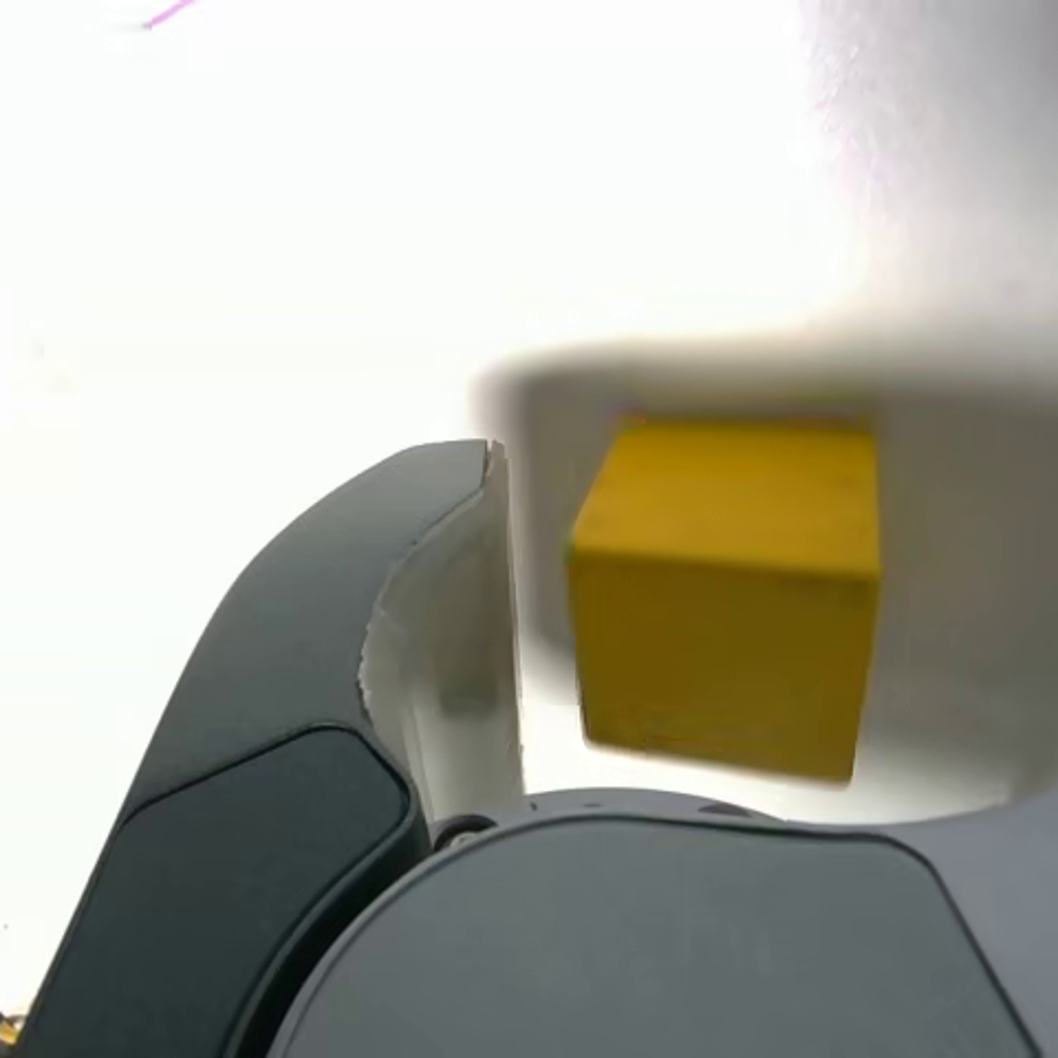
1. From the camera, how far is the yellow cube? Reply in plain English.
Maybe 117 millimetres.
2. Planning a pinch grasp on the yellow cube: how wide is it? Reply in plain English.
About 41 millimetres across.
